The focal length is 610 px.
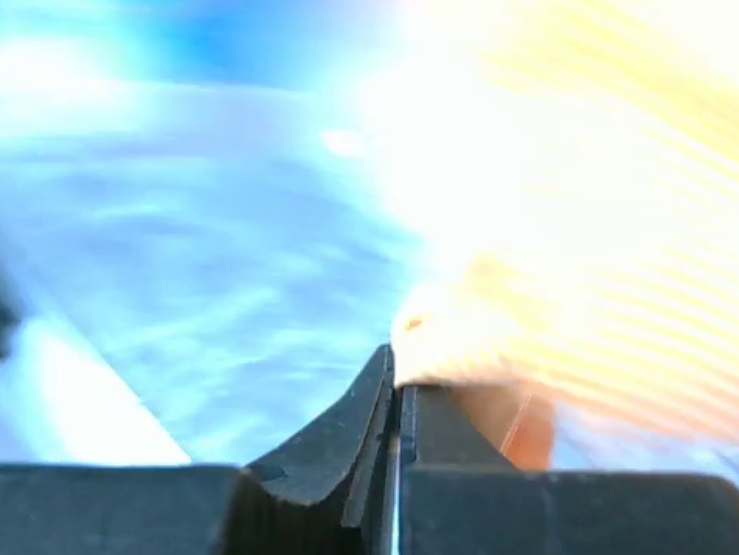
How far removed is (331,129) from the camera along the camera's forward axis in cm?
29.0

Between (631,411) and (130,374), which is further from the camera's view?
(130,374)

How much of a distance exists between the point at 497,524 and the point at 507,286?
9.01 inches

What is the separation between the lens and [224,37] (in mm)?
316

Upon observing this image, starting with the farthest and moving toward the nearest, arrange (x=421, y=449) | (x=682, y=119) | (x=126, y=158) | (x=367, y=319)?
(x=126, y=158), (x=367, y=319), (x=682, y=119), (x=421, y=449)

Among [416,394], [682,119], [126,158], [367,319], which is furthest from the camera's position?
[126,158]

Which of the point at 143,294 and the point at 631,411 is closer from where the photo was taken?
the point at 631,411

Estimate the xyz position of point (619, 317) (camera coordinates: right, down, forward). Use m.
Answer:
(0.099, 0.016, 0.233)

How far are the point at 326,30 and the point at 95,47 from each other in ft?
0.53

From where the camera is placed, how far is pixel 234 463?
0.35m

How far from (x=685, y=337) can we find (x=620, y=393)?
0.112ft

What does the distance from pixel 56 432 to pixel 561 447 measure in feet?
1.13

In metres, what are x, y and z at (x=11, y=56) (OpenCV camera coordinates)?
(-0.225, -0.139, 0.404)

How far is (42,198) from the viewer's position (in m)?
0.41

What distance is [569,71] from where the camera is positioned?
0.23 m

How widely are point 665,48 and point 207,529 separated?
0.23m

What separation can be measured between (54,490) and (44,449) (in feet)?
1.53

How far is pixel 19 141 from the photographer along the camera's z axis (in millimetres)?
411

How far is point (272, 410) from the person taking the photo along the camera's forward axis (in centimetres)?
33.0

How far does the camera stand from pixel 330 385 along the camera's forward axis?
1.013ft

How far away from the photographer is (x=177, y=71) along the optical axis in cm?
33.5

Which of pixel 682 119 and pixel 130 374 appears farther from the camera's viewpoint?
pixel 130 374

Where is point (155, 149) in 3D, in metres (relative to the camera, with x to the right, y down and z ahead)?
(-0.118, -0.071, 0.350)
